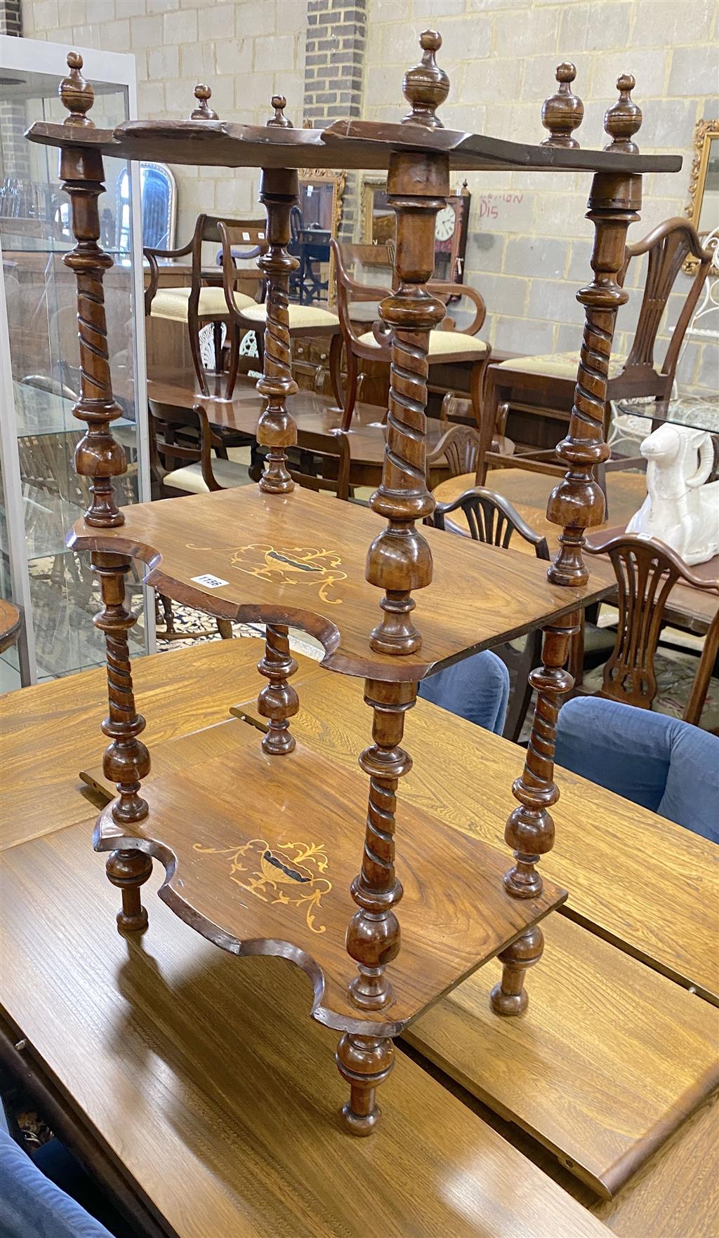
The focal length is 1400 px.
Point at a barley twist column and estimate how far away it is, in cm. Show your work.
Pixel: (409, 368)
Opposite edges: (394, 650), (424, 31)
Size in the image = sqrt((424 - 394)**2 + (650 - 31)**2) = 620 px
True size ~ 50.7 cm
Depth = focal length * true size / size in the image = 1400 * 50.7 / 620 = 114.5 cm
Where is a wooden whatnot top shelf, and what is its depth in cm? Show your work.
Pixel: (335, 145)
Opposite edges: (27, 135), (677, 160)
Size in the image = sqrt((677 - 27)**2 + (160 - 135)**2) = 650 px
True size ~ 55.3 cm
Depth = focal length * true size / size in the image = 1400 * 55.3 / 650 = 119.1 cm
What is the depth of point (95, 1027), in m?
1.472
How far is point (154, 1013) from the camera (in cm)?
149.9
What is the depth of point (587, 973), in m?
1.593
